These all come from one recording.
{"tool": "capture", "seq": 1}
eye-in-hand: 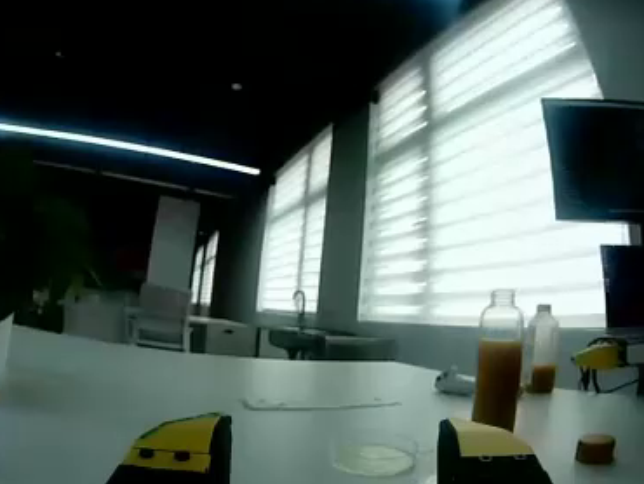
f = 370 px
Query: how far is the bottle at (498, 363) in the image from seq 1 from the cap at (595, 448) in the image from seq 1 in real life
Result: 19 cm.
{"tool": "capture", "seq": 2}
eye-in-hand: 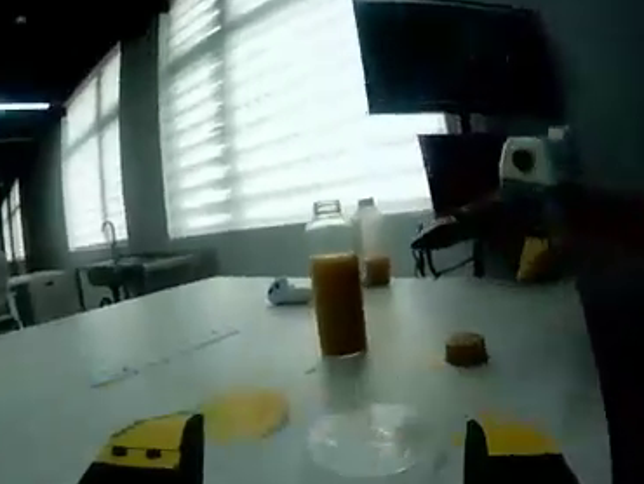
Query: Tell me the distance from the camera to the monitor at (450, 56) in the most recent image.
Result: 91 cm.
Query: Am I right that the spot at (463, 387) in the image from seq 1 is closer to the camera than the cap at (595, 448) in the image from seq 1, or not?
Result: No.
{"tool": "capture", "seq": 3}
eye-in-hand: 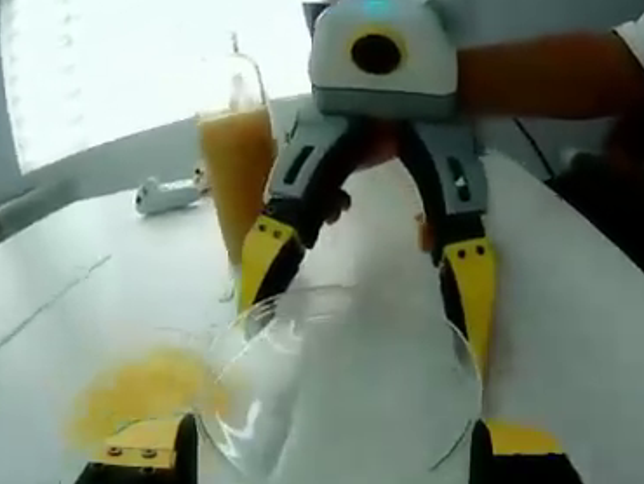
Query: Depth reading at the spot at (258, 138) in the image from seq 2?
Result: 182 cm.
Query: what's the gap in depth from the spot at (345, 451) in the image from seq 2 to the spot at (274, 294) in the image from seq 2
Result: 54 cm.
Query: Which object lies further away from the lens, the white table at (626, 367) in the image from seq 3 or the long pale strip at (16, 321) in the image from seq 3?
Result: The long pale strip.
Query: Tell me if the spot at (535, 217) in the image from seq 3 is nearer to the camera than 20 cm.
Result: No.
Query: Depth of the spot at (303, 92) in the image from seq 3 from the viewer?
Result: 121 cm.
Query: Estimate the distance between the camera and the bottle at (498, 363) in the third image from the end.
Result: 43 cm.
